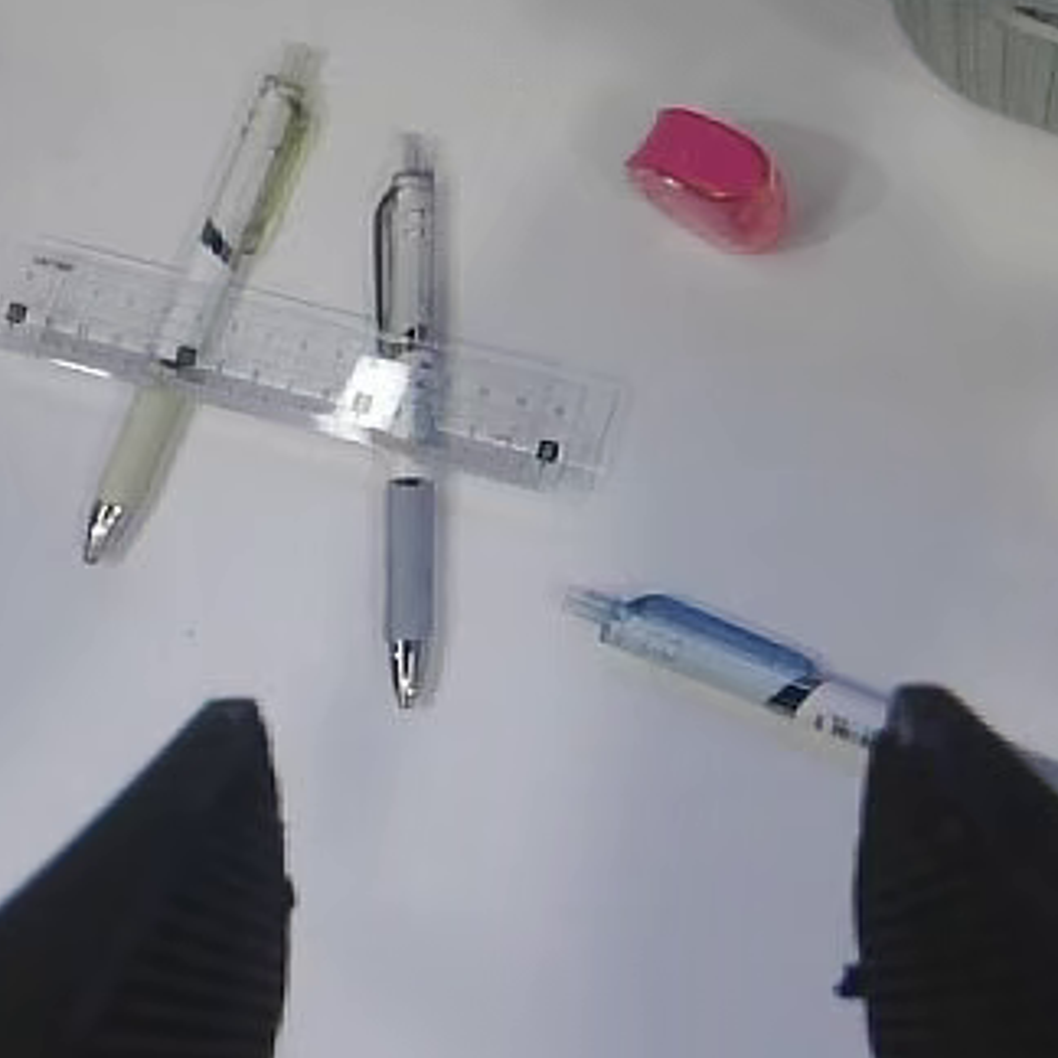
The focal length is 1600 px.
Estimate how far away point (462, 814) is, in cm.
38.5
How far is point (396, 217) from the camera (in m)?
0.419
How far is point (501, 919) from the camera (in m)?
0.378
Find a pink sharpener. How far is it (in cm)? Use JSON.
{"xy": [703, 171], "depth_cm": 37.8}
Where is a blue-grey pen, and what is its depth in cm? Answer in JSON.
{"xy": [674, 635], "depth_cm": 37.8}
